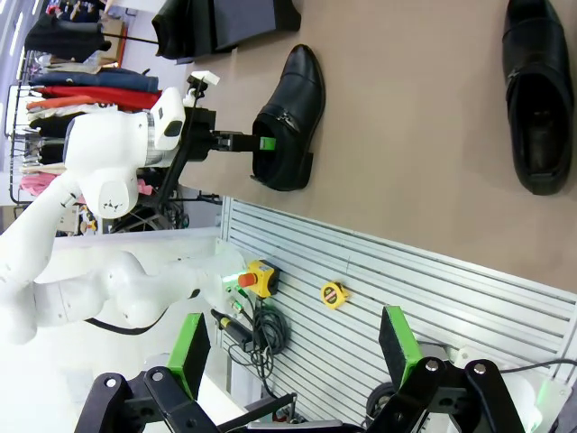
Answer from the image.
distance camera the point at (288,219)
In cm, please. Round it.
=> 85
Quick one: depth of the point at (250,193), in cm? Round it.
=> 73
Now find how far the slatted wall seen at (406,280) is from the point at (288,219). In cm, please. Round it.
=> 36
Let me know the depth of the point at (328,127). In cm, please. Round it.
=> 55
